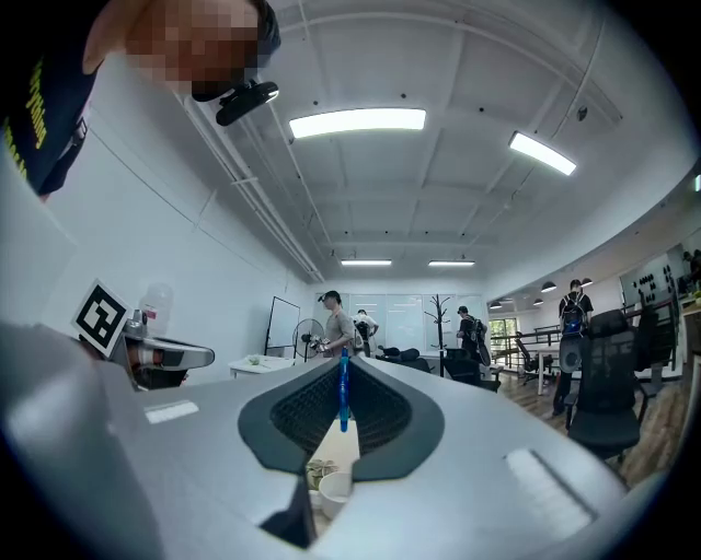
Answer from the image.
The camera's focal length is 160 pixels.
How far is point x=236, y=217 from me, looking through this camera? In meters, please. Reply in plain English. The depth of point x=236, y=217 is 2.176 meters.
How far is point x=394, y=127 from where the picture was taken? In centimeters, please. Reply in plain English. The z-distance from the camera to point x=394, y=127 is 113.2 centimeters.
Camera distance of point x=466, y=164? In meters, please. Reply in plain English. From the viewpoint of this photo, point x=466, y=164 is 2.155 meters away.
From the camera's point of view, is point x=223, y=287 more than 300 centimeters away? No
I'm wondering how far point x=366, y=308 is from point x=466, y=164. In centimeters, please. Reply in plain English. The Euclidean distance from point x=466, y=164 to point x=366, y=308 measures 415.0 centimeters.
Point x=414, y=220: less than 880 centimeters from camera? Yes
